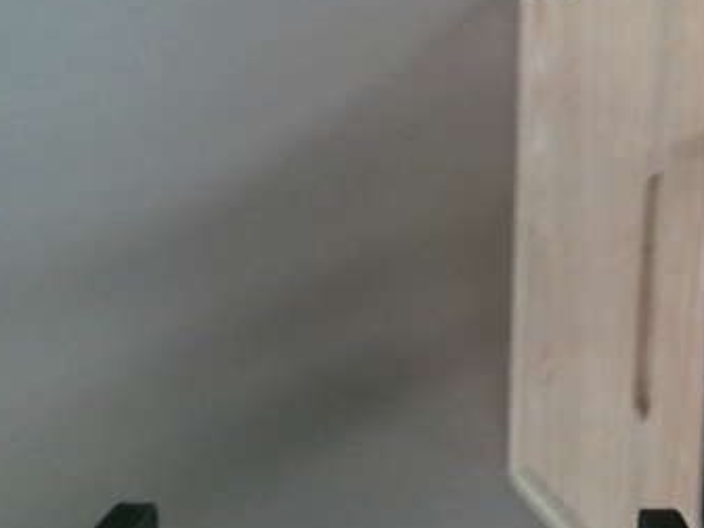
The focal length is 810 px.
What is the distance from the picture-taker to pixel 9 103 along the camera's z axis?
1.400 feet

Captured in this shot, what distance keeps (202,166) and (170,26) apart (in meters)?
0.076

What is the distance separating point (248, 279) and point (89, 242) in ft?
0.286

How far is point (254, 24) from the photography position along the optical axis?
44.5 centimetres

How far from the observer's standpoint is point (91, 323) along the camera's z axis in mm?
464

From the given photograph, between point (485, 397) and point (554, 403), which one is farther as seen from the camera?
point (485, 397)

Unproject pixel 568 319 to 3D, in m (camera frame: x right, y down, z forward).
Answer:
(0.122, 0.031, 0.447)

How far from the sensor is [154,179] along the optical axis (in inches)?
17.83

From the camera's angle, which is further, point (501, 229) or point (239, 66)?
point (501, 229)

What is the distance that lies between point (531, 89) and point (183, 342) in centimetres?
25.1

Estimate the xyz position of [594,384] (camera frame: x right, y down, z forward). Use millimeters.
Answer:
(129, 64, 424)

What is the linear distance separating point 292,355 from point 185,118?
15.2 centimetres

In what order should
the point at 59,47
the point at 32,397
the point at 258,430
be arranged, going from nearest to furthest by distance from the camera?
the point at 59,47
the point at 32,397
the point at 258,430

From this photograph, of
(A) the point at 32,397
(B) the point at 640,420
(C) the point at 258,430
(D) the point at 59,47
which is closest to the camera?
(B) the point at 640,420

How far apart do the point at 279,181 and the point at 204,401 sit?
0.136 m

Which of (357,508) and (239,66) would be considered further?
(357,508)

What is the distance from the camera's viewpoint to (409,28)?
0.467 metres

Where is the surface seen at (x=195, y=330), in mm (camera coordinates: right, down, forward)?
(-87, 37, 480)

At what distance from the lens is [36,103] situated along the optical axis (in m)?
0.429

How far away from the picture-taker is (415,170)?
0.489m

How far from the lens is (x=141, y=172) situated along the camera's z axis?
45.1cm

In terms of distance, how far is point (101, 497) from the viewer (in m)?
0.489

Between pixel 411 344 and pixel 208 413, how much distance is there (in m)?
0.128
